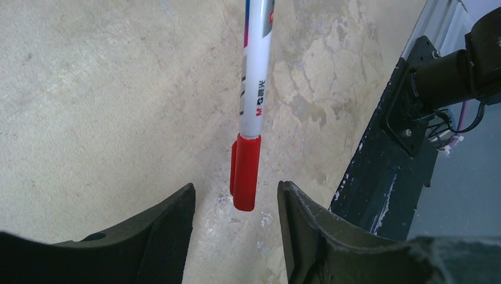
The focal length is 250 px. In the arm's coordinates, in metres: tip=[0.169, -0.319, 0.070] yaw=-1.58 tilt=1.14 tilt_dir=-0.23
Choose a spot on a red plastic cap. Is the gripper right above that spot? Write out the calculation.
Red plastic cap: pixel (246, 148)
Where the gripper would land: (210, 191)
Offset right in the image ≈ -0.015 m (measured in the arm's xy plane; from this camera angle, the point appears right of the landing spot)
Offset up in the image ≈ 0.013 m
Image right, in the arm's axes = (cos(yaw), sin(yaw)) = (cos(-1.58), sin(-1.58)) = (-0.009, -1.000)
Image up, in the arm's axes = (-sin(yaw), cos(yaw)) = (1.000, -0.009)
Move = offset right × image right + offset up × image up = -0.015 × (-0.009, -1.000) + 0.013 × (1.000, -0.009) = (0.013, 0.015) m
New position = tip + move = (0.169, -0.319) + (0.013, 0.015) = (0.182, -0.304) m
Distance to move = √(0.013² + 0.015²) = 0.01985 m
Lined up (within 0.02 m)? 0.01985 < 0.02, so yes
